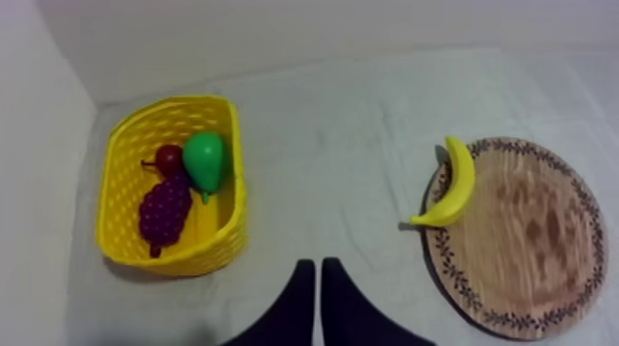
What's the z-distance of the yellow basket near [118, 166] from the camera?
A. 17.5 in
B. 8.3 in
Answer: A
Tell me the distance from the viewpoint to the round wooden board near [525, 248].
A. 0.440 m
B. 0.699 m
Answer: A
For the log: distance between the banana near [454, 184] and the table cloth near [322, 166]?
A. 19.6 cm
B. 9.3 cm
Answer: A
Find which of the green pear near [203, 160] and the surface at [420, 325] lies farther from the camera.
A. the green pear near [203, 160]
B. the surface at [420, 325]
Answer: A
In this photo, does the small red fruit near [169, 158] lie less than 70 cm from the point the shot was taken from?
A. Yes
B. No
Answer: A
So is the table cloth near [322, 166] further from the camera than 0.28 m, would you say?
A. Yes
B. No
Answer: A
